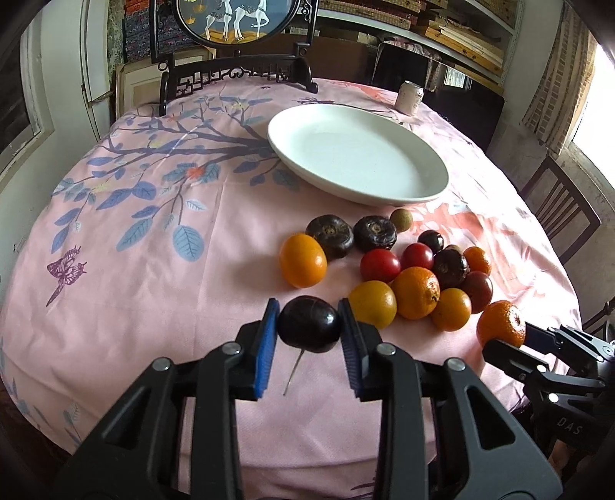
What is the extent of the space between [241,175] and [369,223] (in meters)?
0.153

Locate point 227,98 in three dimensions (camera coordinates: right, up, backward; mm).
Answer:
(-172, 313, -419)

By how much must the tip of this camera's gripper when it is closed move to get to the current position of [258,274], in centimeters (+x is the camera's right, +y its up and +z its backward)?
(-3.8, 1.0, -5.3)

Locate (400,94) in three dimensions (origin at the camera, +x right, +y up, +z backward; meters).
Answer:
(0.245, 0.393, -0.499)

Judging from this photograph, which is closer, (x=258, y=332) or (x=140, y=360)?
(x=258, y=332)

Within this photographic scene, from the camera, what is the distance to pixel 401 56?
6.597 feet

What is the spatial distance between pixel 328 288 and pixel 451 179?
305 mm

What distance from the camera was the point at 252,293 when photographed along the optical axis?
172mm

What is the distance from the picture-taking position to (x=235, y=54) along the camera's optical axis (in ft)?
1.336

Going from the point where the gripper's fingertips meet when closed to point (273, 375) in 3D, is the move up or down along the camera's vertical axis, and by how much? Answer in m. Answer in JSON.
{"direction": "down", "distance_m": 0.050}

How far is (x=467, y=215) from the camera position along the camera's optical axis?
274 mm

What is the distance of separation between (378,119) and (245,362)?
1.372 ft

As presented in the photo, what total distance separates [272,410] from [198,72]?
622 millimetres

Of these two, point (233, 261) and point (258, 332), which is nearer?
point (258, 332)

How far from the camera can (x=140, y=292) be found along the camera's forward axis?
0.502 feet

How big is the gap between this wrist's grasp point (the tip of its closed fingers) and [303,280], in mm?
36

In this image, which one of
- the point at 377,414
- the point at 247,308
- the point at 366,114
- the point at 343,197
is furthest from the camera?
the point at 366,114

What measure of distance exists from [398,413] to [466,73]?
170.6 cm

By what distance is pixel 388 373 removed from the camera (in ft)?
0.222

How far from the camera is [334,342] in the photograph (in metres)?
0.107

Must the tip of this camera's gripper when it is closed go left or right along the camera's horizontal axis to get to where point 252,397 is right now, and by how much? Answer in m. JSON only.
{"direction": "left", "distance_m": 0.018}

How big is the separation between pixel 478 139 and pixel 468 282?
5.480 feet

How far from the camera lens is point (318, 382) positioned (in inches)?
5.28

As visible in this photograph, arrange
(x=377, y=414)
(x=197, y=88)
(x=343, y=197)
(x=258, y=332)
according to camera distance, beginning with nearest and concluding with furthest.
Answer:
(x=258, y=332) → (x=377, y=414) → (x=343, y=197) → (x=197, y=88)

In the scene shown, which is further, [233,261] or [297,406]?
[233,261]

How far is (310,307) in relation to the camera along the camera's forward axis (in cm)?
10.9

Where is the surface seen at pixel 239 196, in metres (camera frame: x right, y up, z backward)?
(-0.071, 0.049, -0.235)
